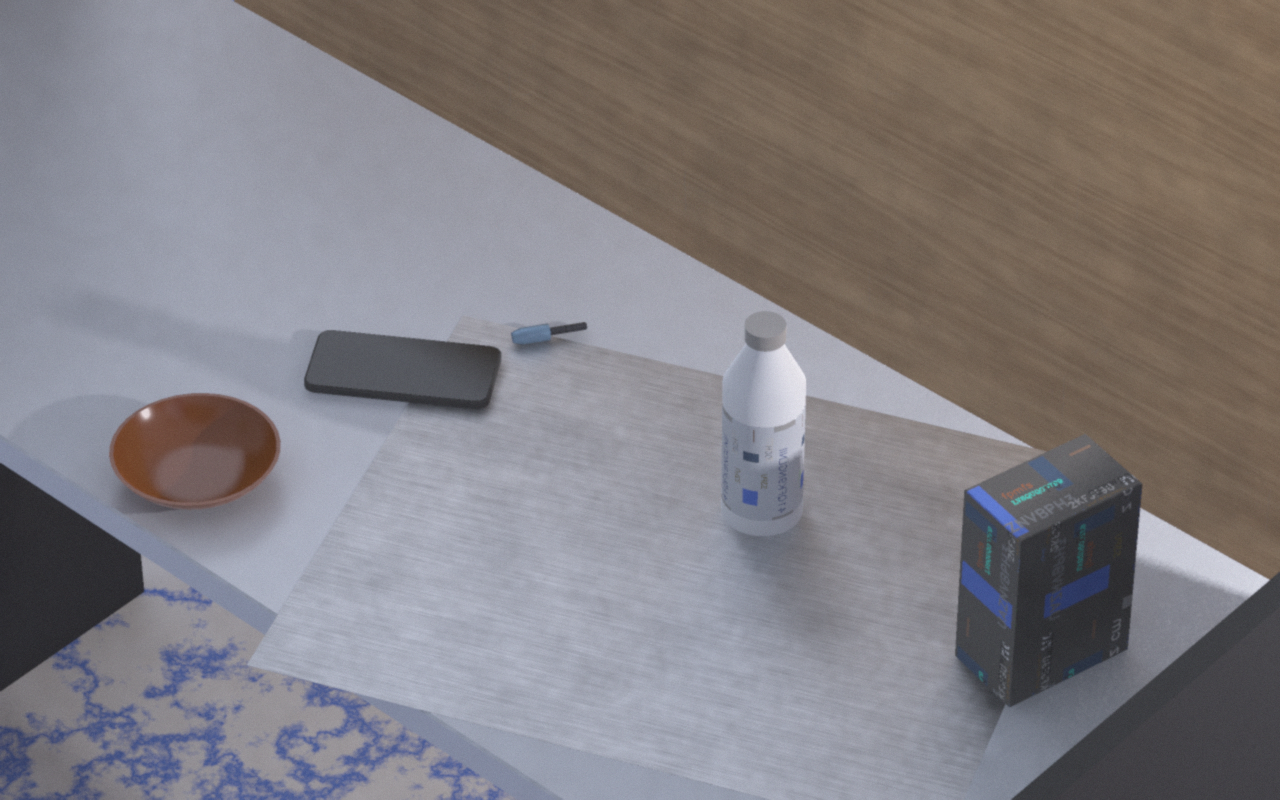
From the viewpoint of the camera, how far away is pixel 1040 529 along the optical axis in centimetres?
326.2

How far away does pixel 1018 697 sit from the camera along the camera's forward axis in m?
3.356

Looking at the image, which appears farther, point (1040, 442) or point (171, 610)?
point (171, 610)

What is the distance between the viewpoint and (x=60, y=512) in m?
4.486

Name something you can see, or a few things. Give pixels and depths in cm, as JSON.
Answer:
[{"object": "bottle", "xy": [763, 432], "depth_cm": 343.0}, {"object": "box", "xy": [1047, 569], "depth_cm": 329.0}]

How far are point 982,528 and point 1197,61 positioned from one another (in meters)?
0.456

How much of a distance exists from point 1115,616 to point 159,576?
1526 millimetres

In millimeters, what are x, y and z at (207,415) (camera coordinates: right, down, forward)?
(-326, 12, 3577)

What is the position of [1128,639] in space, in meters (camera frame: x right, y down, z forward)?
(0.349, 0.171, 3.395)

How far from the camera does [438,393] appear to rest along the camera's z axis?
11.834 feet

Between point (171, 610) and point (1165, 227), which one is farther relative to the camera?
point (171, 610)

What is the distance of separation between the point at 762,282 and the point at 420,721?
790 millimetres

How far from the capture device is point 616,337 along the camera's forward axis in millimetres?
3671

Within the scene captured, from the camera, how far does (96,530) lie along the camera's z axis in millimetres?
4542

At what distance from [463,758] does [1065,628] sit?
0.434m

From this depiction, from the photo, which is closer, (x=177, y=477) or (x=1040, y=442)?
(x=177, y=477)

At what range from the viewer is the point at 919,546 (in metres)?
3.487

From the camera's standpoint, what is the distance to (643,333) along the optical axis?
12.054 feet
